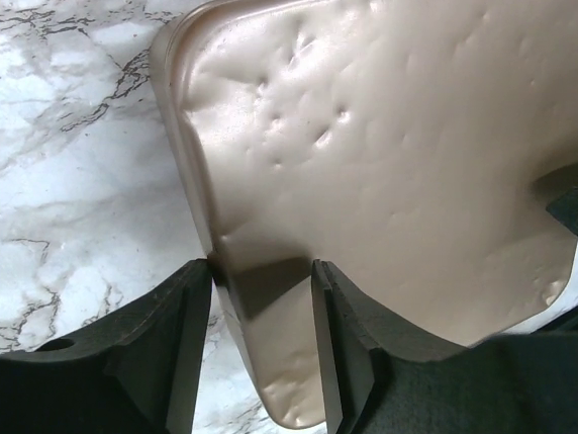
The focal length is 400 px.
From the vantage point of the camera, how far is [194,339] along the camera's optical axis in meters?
0.122

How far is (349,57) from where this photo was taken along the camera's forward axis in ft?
0.412

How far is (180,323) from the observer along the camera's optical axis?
0.342 ft

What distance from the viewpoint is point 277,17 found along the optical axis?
0.112 metres

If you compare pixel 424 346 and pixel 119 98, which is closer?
pixel 424 346

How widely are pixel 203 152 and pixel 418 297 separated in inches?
4.69

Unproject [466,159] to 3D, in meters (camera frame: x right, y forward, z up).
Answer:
(0.071, 0.160, 0.023)

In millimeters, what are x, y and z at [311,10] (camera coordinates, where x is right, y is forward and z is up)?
(7, 115, 60)

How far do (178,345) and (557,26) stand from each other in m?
0.176

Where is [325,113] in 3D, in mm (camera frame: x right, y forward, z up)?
(12, 129, 33)

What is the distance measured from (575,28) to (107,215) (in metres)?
0.210

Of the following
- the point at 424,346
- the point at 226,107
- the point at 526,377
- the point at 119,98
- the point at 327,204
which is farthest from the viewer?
the point at 119,98

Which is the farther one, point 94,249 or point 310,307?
point 94,249

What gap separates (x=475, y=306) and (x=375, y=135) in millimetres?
113

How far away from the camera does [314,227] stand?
144mm

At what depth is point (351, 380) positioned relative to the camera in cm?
7.7

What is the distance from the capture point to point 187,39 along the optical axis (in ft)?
0.350

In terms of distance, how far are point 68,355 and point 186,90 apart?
7.5 centimetres

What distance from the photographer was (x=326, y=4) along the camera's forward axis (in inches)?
4.59

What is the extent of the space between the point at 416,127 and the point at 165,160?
110mm

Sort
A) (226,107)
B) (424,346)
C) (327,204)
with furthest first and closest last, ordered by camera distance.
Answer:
(327,204) > (226,107) > (424,346)

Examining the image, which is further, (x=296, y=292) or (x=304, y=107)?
(x=296, y=292)

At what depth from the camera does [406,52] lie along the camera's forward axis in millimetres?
133
